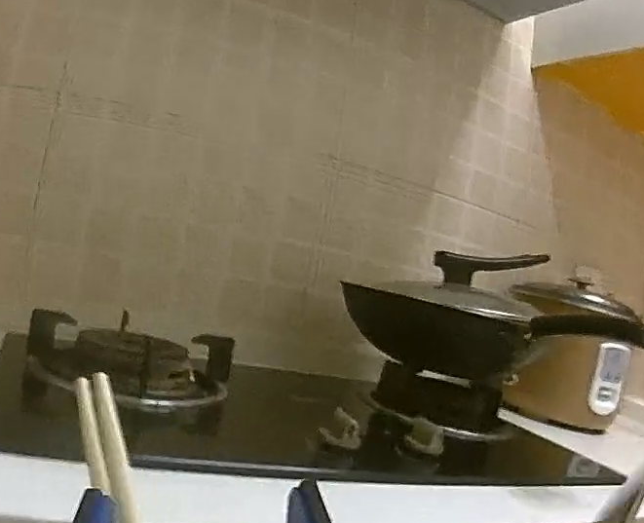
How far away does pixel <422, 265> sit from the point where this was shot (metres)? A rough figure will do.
1.10 m
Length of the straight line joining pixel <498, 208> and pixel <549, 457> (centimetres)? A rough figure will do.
60 cm
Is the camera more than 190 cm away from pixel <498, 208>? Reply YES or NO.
NO
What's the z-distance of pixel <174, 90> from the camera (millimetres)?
884 mm
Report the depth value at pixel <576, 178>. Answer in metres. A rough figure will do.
1.28 m
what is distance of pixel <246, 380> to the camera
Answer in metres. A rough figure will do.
0.76 m
